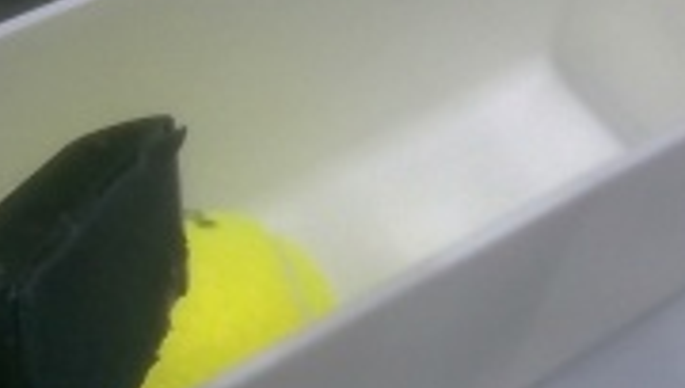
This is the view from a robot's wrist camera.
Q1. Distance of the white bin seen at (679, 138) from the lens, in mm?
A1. It's roughly 135 mm from the lens.

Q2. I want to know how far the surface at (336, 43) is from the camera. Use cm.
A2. 21.3 cm, roughly.

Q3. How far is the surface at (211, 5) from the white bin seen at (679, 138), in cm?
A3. Somewhere around 10.7 cm.

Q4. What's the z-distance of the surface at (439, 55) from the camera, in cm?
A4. Approximately 23.7 cm.

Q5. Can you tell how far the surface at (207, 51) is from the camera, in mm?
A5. Roughly 196 mm from the viewpoint.

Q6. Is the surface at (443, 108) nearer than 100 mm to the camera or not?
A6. No

